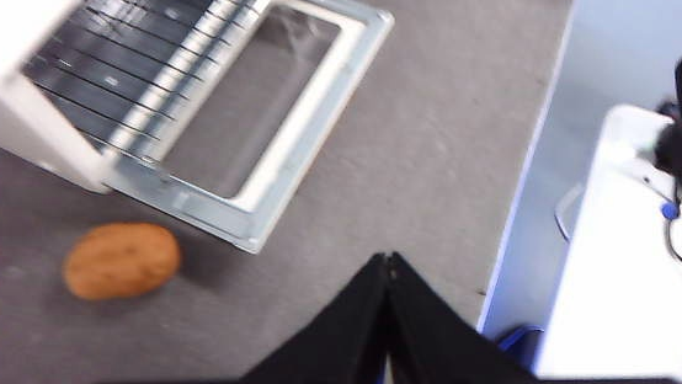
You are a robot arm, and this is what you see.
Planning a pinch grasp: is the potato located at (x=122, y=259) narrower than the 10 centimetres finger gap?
Yes

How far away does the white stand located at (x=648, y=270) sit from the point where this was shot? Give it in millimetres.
I'd say 525 millimetres.

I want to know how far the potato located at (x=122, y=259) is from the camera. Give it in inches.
18.7 inches from the camera.

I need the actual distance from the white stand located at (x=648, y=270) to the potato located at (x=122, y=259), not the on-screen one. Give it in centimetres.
I'd say 47.1 centimetres.

